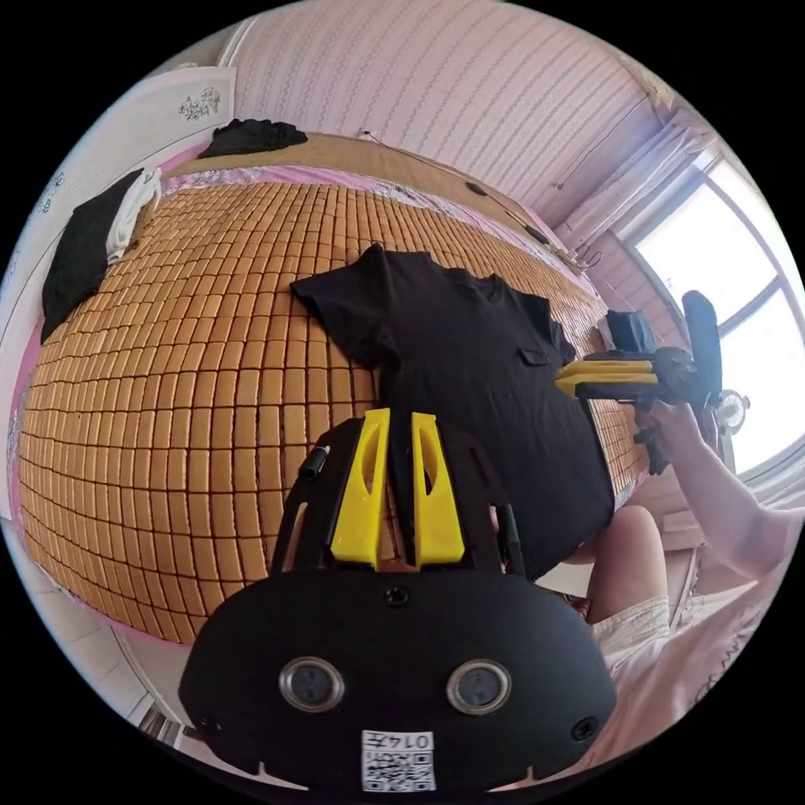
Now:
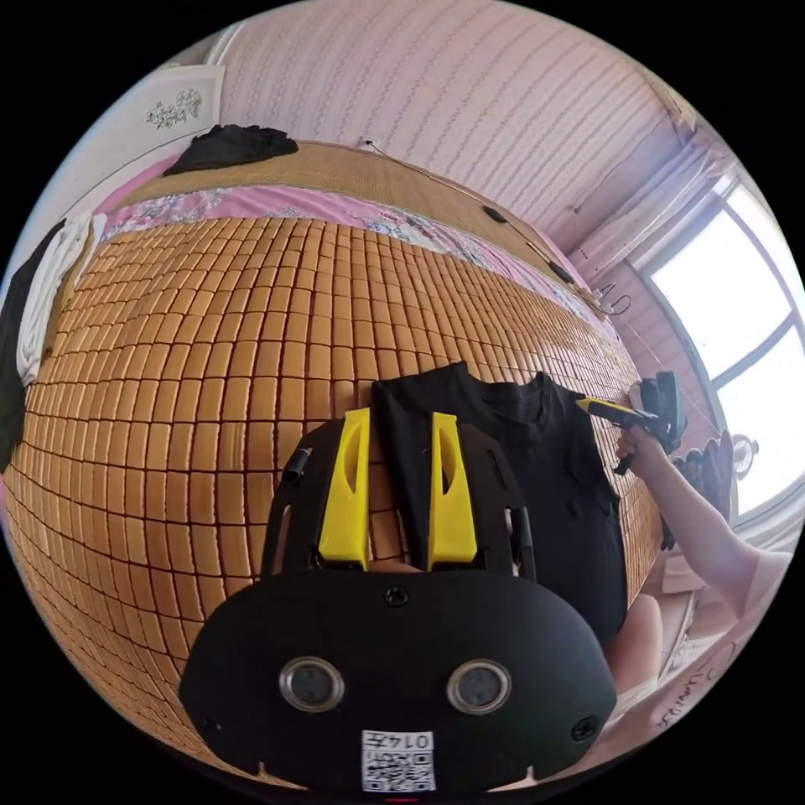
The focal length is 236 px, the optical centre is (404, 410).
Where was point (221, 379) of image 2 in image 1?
[285, 243]
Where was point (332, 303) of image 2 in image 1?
[346, 222]
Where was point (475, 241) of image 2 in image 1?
[450, 203]
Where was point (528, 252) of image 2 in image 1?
[505, 217]
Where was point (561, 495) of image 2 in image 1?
[509, 340]
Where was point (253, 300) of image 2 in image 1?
[300, 218]
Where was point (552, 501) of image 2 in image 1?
[500, 339]
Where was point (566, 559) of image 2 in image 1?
[521, 384]
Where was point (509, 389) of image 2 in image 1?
[461, 271]
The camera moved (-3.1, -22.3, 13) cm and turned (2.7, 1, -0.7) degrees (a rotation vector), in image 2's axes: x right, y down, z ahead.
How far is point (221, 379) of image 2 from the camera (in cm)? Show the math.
Same point in image 1: (285, 243)
Lens distortion: too large to triangulate
Depth by eye ≈ 16.6 cm
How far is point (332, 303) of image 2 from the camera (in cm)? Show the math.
Same point in image 1: (346, 222)
Lens distortion: too large to triangulate
Depth by eye ≈ 24.8 cm
